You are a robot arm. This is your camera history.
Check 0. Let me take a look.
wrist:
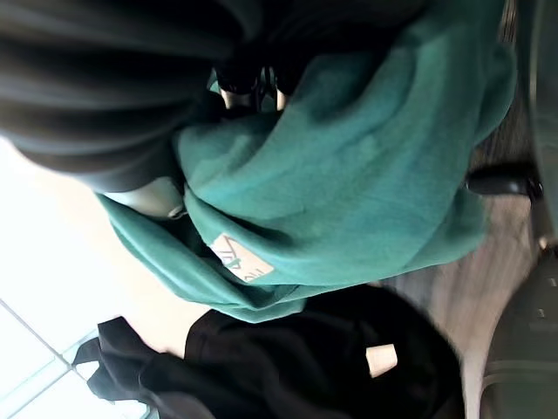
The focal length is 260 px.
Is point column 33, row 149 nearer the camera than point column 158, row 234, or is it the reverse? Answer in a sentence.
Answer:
Of point column 33, row 149 and point column 158, row 234, the one in front from the camera's view is point column 33, row 149.
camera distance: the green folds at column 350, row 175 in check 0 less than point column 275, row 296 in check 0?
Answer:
Yes.
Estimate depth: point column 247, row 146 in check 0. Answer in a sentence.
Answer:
The range from the camera to point column 247, row 146 in check 0 is 67 millimetres.
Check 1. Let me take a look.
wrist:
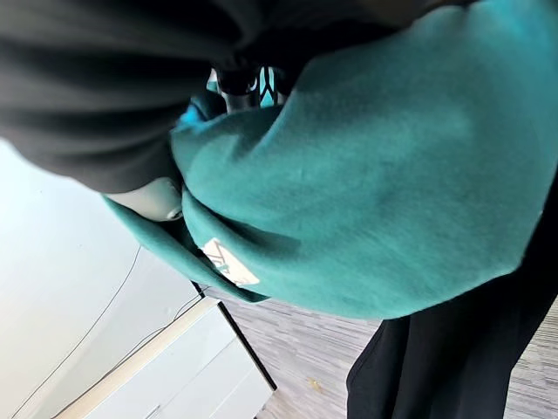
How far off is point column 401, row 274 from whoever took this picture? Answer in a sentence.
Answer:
Measured from the camera, point column 401, row 274 is 64 millimetres away.
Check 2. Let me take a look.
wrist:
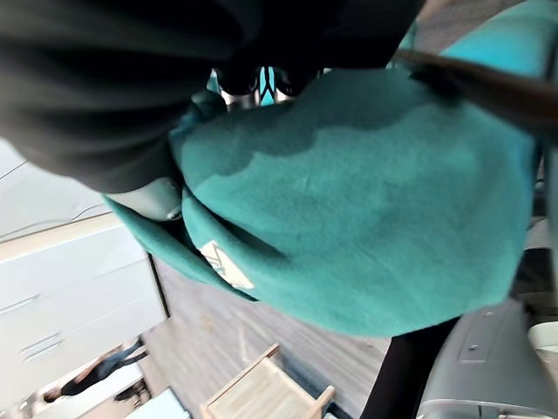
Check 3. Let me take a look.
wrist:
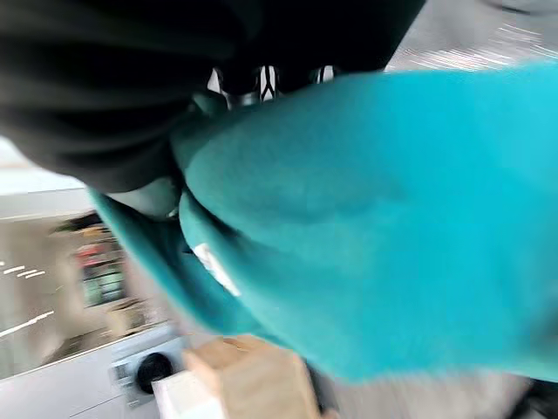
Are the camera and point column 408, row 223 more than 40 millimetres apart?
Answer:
Yes.
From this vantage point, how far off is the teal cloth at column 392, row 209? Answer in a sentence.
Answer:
Along the camera's viewing axis, the teal cloth at column 392, row 209 is 78 millimetres out.
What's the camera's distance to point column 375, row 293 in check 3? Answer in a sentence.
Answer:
The range from the camera to point column 375, row 293 in check 3 is 82 millimetres.
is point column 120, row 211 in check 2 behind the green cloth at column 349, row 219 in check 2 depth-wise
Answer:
Yes.
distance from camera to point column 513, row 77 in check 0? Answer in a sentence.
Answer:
Looking through the camera, point column 513, row 77 in check 0 is about 80 millimetres away.
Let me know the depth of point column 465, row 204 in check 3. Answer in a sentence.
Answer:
The image puts point column 465, row 204 in check 3 at a depth of 79 millimetres.
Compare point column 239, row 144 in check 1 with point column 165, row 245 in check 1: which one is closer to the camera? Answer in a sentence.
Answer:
Checking point column 239, row 144 in check 1 against point column 165, row 245 in check 1, the one with less depth is point column 239, row 144 in check 1.
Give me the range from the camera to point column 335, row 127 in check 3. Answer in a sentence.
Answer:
The range from the camera to point column 335, row 127 in check 3 is 75 millimetres.
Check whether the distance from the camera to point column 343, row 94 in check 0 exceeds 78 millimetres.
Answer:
No.
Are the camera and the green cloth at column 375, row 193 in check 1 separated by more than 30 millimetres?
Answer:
Yes.
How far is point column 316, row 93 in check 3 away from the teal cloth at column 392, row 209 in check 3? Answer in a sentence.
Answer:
Point column 316, row 93 in check 3 and the teal cloth at column 392, row 209 in check 3 are 40 millimetres apart.
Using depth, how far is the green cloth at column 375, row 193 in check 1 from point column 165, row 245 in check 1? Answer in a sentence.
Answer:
In the real scene, the green cloth at column 375, row 193 in check 1 and point column 165, row 245 in check 1 are separated by 71 millimetres, point to point.
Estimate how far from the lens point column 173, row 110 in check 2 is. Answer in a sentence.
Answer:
The distance between the camera and point column 173, row 110 in check 2 comes out to 62 millimetres.
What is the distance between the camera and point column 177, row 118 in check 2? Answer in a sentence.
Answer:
From the lens, point column 177, row 118 in check 2 is about 64 millimetres away.
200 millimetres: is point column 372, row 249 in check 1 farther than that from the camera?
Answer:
No.
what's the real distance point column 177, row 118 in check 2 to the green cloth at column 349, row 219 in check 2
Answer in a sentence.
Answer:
Point column 177, row 118 in check 2 and the green cloth at column 349, row 219 in check 2 are 49 millimetres apart.
